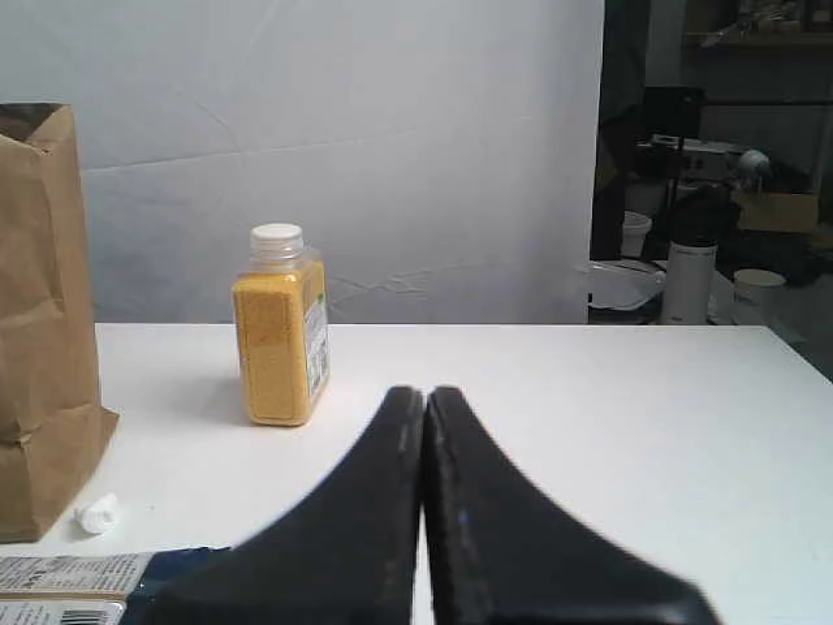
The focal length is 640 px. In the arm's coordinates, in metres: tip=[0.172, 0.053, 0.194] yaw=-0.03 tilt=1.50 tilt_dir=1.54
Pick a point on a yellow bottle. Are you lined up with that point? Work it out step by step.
Yellow bottle: pixel (281, 296)
Spot straight below the gripper: below the picture
Offset right in the picture ~ -0.099 m
Offset up in the picture ~ 0.346 m
Picture right, in the arm's axes = (cos(yaw), sin(yaw)) = (cos(-0.03), sin(-0.03)) = (1.000, -0.030)
Picture up, in the arm's axes = (-sin(yaw), cos(yaw)) = (0.030, 1.000)
Move = offset right * picture right + offset up * picture up = -0.099 * (1.000, -0.030) + 0.346 * (0.030, 1.000) = (-0.089, 0.349) m
Goal = tip + move = (0.172, 0.053) + (-0.089, 0.349) = (0.083, 0.402) m
Distance to move = sqrt((-0.089)**2 + 0.349**2) = 0.360 m
Lined up (within 0.02 m)? 0.360 >= 0.02, so no
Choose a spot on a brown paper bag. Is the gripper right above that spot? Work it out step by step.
Brown paper bag: pixel (56, 429)
Spot straight below the gripper: below the picture
Offset right in the picture ~ -0.235 m
Offset up in the picture ~ 0.256 m
Picture right, in the arm's axes = (cos(yaw), sin(yaw)) = (cos(-0.03), sin(-0.03)) = (1.000, -0.030)
Picture up, in the arm's axes = (-sin(yaw), cos(yaw)) = (0.030, 1.000)
Move = offset right * picture right + offset up * picture up = -0.235 * (1.000, -0.030) + 0.256 * (0.030, 1.000) = (-0.227, 0.263) m
Goal = tip + move = (0.172, 0.053) + (-0.227, 0.263) = (-0.055, 0.316) m
Distance to move = sqrt((-0.227)**2 + 0.263**2) = 0.347 m
Lined up (within 0.02 m)? 0.347 >= 0.02, so no
